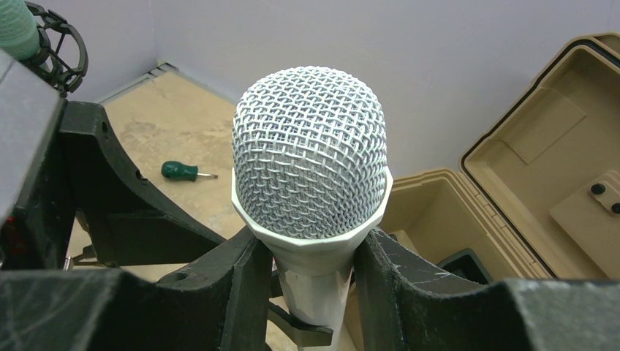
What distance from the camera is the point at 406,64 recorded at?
547 millimetres

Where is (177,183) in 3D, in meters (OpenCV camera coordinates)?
(-0.250, 0.006, 0.571)

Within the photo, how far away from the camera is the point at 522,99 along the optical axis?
429 millimetres

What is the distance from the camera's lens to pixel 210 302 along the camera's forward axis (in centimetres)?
6.1

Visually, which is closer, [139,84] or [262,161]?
[262,161]

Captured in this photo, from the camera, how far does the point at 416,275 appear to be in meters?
0.075

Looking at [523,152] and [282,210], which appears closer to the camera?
[282,210]

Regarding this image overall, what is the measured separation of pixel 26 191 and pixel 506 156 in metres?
0.544

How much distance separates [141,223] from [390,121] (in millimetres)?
544

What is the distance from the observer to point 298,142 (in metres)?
0.077

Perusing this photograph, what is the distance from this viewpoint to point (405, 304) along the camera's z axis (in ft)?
0.209

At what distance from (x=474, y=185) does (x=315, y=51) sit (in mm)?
374

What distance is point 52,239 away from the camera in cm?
11.5

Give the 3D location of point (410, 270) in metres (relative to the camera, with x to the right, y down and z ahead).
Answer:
(0.024, 0.023, 0.079)

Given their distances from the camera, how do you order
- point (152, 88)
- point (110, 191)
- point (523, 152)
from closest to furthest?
1. point (110, 191)
2. point (523, 152)
3. point (152, 88)

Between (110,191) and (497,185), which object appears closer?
(110,191)

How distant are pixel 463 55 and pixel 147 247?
1.699 feet

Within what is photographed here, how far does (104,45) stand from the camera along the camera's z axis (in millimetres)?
654

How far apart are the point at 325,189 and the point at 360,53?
54.7 centimetres

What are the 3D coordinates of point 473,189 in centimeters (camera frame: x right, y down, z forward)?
(24.5, 1.4, 49.2)

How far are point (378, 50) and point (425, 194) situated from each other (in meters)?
0.262

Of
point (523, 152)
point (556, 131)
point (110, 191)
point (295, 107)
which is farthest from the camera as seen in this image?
point (523, 152)

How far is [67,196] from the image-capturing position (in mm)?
130
